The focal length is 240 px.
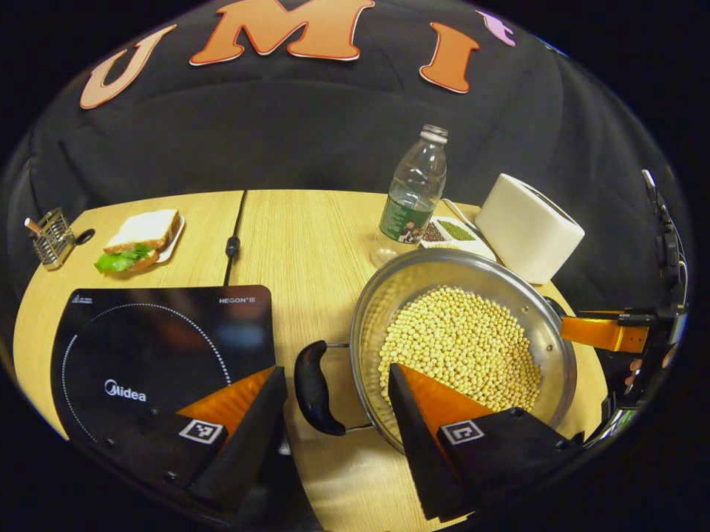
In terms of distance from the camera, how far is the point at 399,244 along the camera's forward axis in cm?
30.0

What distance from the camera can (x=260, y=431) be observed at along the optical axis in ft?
0.249

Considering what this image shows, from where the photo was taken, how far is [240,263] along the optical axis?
294mm

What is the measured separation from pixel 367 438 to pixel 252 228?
1.217 feet

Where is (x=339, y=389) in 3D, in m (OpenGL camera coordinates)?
(-0.012, -0.136, -0.198)

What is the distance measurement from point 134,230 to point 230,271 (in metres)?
0.188

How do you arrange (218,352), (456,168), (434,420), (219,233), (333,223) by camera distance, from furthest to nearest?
(456,168)
(333,223)
(219,233)
(218,352)
(434,420)

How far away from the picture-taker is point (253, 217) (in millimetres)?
383

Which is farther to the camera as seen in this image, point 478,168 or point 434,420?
point 478,168

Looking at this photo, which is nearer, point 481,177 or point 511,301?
point 511,301

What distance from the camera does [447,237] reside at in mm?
416

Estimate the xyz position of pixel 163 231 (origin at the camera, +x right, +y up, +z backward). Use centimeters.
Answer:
(-27.7, 5.9, -25.2)

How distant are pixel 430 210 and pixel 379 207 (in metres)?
0.234

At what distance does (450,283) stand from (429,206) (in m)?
0.111

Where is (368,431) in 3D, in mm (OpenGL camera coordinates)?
(17, -174, -166)

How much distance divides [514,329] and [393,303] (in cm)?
18.3

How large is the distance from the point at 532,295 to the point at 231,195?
582mm

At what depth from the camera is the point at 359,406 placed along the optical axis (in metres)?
0.187

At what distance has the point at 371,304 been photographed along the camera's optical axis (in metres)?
0.196

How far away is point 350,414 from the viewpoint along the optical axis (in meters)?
0.178

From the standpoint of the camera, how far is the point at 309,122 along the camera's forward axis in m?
0.383

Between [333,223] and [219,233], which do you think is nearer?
[219,233]

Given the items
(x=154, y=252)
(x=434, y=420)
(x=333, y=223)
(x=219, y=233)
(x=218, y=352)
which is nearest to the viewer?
(x=434, y=420)
